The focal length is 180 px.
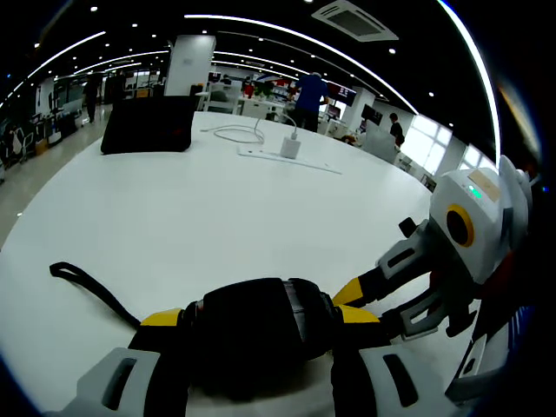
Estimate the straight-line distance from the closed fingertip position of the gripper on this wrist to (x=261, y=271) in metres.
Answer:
0.067

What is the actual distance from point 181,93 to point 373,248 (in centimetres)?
597.9

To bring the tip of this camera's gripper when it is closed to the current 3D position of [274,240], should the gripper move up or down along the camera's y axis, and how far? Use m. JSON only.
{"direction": "up", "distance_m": 0.035}

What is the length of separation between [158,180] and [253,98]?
3.575 meters

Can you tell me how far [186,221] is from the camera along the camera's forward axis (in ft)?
0.677

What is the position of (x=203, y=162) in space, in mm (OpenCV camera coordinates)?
(-123, -115, 337)

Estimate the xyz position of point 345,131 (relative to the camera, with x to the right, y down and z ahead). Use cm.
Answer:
(213.7, -240.1, 424.2)

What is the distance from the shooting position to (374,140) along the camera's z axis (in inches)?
48.83

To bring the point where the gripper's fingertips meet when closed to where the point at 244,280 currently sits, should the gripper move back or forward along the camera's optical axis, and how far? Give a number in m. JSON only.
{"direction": "forward", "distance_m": 0.053}

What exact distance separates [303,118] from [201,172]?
3.051 metres

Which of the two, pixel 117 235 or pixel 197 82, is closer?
pixel 117 235

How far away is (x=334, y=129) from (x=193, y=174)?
4887mm

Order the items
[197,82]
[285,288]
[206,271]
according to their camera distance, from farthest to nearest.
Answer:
1. [197,82]
2. [206,271]
3. [285,288]

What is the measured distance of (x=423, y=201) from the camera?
67.4 cm

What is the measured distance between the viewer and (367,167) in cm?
70.7

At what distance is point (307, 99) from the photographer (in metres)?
2.537

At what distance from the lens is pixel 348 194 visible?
1.285 feet

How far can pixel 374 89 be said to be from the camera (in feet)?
14.269

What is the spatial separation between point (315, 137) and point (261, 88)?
10.276 ft

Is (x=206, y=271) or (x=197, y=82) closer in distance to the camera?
(x=206, y=271)

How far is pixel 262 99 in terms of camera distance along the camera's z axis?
311.2cm

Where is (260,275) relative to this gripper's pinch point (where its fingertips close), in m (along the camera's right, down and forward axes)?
(-0.009, -0.004, 0.061)

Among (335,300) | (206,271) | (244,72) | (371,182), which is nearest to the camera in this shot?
(335,300)

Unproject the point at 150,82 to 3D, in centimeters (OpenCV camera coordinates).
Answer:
(-343.1, -412.6, 351.3)

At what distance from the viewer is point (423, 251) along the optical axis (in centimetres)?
11.1

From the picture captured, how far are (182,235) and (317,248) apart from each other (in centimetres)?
16.4

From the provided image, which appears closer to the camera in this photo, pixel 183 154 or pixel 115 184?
pixel 115 184
